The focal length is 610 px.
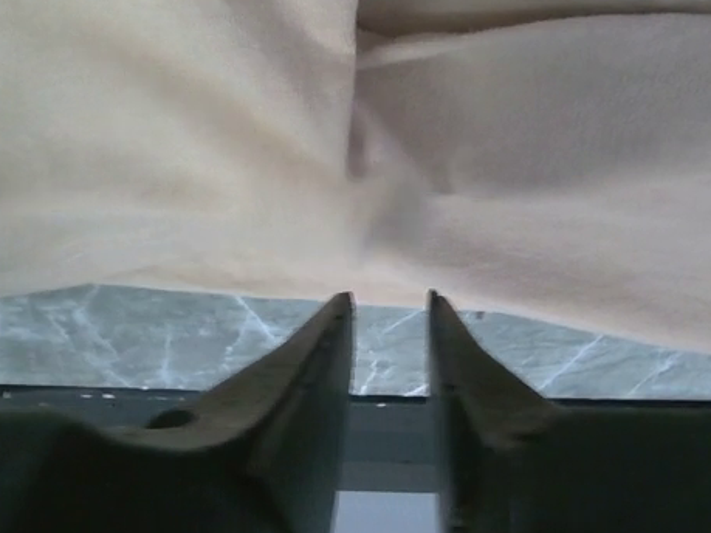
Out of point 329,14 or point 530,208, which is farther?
point 530,208

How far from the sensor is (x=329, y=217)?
0.587 feet

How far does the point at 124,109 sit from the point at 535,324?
5.97 inches

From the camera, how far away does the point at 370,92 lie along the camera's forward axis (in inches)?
5.71

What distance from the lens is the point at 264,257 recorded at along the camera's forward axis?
0.657 ft

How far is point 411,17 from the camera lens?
0.13m

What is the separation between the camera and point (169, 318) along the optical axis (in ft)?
0.80

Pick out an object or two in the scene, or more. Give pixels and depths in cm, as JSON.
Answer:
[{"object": "tan t-shirt", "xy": [212, 98], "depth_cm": 15.2}]

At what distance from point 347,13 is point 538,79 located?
0.05 metres

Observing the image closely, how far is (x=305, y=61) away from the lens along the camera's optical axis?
139mm

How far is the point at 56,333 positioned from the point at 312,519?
0.20 meters

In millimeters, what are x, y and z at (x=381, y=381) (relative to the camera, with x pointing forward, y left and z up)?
(268, -12, -50)

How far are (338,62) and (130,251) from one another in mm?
105

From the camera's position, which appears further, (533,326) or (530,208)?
(533,326)

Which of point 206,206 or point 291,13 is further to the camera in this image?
point 206,206

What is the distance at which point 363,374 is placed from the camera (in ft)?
0.87

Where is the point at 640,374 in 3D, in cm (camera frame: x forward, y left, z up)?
(24.1, -11.6, -4.4)

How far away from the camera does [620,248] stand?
0.594 ft
